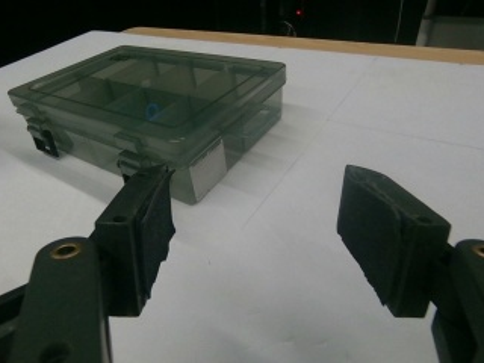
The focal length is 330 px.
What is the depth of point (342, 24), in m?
1.415
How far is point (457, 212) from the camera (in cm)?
18.5
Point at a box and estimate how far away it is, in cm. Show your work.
Location: (144, 108)
Endpoints: (17, 108), (262, 136)
Span in the image = sqrt((262 - 17)^2 + (136 - 108)^2) = 247 px
True span: about 20.4 cm
Distance from the camera = focal length * true span / span in the image = 330 * 20.4 / 247 = 27.3 cm
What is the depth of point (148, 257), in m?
0.080
